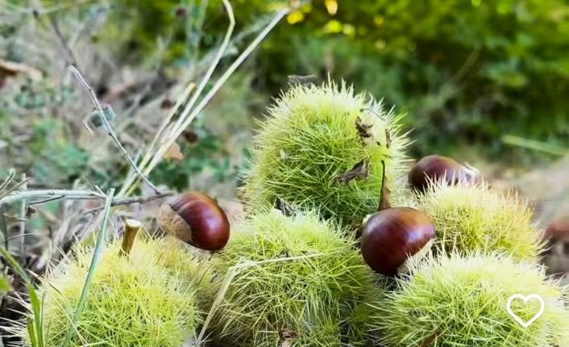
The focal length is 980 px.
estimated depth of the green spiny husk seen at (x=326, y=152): 39.9 cm
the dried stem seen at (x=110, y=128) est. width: 0.2 cm
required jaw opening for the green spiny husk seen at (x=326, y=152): 6.5 cm
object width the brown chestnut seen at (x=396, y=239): 2.7 cm
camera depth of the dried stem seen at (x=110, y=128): 39.7 cm
